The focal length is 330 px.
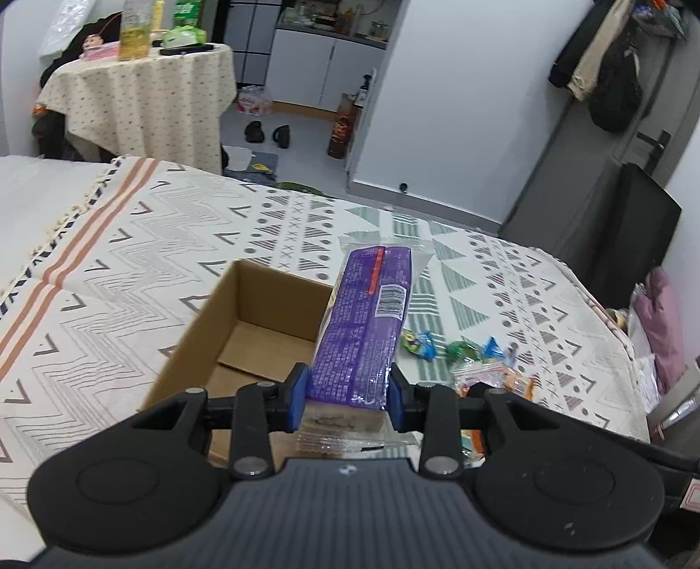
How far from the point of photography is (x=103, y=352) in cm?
30.1

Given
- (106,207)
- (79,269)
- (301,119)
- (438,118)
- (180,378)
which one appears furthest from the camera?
(301,119)

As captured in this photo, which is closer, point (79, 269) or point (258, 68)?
point (79, 269)

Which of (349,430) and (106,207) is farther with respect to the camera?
(106,207)

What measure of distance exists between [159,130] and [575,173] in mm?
1563

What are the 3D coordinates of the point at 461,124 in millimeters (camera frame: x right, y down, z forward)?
(537, -780, 1308)

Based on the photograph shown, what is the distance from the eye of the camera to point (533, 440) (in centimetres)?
6.2

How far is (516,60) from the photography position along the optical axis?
1.032 m

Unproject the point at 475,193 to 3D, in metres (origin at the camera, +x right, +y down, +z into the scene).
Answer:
(0.677, -0.522, 1.566)

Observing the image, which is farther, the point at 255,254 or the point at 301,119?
the point at 301,119

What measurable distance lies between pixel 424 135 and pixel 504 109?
1.400ft

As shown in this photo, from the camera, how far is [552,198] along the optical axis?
50.08 inches

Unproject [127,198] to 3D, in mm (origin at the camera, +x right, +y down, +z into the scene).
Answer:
(-425, -181, 508)

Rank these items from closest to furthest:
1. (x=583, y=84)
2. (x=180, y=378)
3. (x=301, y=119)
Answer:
(x=180, y=378), (x=583, y=84), (x=301, y=119)

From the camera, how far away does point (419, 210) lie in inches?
63.87

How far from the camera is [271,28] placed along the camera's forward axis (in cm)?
211.0

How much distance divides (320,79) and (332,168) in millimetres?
1032

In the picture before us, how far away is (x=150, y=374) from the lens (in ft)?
0.998

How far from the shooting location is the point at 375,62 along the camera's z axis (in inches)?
79.00

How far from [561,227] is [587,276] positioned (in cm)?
64.0

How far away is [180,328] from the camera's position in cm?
35.8

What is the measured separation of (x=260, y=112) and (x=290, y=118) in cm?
23.9

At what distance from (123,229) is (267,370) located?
37.3 cm
